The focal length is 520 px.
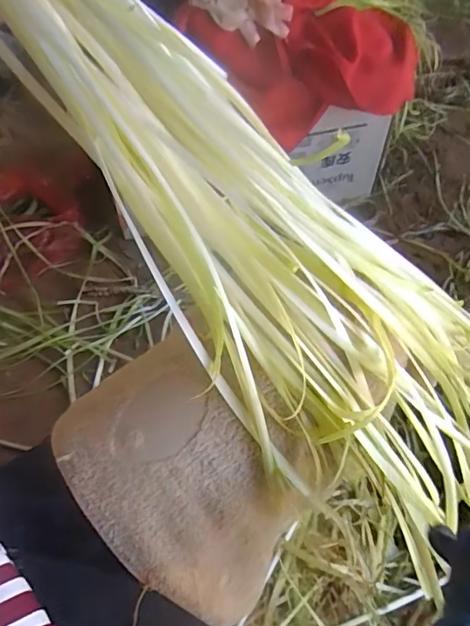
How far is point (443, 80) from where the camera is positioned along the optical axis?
1.086 metres

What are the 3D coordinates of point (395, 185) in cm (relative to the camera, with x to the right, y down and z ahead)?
(28.1, -21.9, 93.5)

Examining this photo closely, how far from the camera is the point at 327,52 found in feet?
2.329

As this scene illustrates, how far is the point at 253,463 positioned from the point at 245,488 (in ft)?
0.053

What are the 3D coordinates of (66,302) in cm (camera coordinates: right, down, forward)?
(-25.8, -1.2, 77.8)

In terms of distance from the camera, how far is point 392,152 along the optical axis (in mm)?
988

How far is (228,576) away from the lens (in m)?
0.310

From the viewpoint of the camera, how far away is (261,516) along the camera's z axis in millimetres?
302

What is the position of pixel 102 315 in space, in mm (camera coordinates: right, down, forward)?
(-199, 8, 762)

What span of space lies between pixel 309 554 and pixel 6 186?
790 mm

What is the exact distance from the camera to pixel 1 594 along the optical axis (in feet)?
0.634

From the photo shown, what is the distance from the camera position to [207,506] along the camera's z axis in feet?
0.909

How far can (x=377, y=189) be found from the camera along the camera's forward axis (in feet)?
3.020

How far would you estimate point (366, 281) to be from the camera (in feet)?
0.948

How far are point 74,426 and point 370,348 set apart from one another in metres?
0.174
